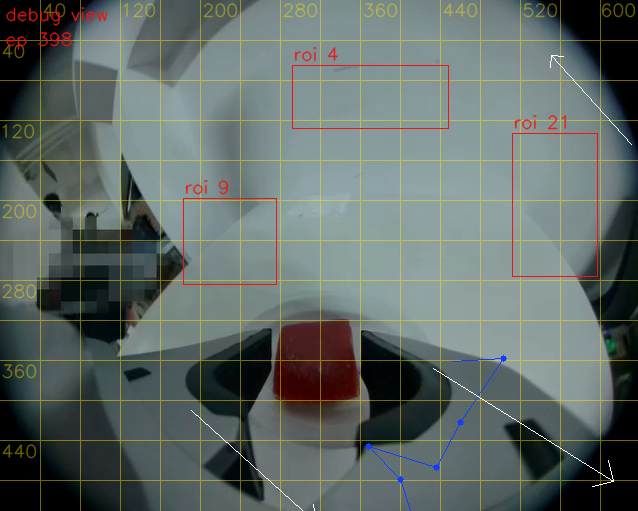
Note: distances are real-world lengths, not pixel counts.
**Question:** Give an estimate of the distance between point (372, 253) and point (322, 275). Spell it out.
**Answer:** eight centimetres

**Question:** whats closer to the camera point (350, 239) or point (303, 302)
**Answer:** point (303, 302)

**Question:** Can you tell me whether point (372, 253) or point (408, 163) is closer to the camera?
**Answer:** point (372, 253)

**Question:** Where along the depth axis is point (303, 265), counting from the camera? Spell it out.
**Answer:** twenty-two centimetres

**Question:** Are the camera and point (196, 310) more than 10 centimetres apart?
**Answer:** yes

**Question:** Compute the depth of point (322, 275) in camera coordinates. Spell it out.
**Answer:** nineteen centimetres

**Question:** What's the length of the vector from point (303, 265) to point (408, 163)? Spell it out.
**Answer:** thirty centimetres

